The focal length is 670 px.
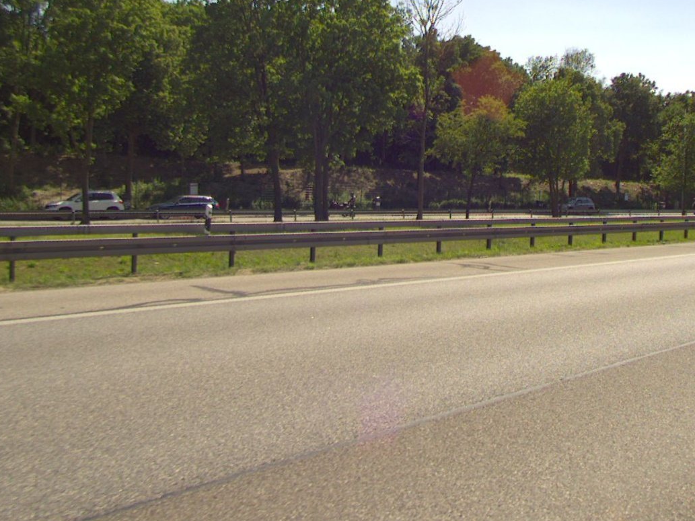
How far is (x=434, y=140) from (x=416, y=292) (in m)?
21.0

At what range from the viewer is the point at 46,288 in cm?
1097

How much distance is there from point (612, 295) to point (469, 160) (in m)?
21.2

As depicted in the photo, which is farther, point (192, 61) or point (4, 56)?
point (4, 56)

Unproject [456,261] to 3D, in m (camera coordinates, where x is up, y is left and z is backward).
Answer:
(-0.03, -2.55, -15.52)

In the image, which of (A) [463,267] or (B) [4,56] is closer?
(A) [463,267]

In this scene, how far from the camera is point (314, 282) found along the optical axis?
1177cm

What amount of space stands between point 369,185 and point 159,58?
29.3 m

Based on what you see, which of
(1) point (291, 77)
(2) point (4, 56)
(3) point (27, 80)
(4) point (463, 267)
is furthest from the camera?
(2) point (4, 56)

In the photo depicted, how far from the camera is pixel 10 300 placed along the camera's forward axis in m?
9.65

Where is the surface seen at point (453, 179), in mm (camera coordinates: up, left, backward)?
(8802, -12050, -75001)

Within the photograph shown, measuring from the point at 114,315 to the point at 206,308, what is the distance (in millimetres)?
1157

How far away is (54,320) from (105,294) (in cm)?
217

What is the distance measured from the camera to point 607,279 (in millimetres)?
12147

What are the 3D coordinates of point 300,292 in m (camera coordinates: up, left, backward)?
(-0.46, 0.72, -10.55)

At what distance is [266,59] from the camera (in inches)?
1080

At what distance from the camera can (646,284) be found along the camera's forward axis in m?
11.6

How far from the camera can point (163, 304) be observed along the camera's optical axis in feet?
30.7

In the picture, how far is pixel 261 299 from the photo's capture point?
9.80m

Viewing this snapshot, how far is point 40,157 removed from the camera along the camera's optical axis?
57047 millimetres

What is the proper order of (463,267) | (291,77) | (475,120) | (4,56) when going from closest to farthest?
(463,267)
(291,77)
(475,120)
(4,56)

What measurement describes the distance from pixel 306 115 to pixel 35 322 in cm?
2129

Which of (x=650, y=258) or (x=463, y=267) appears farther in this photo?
(x=650, y=258)
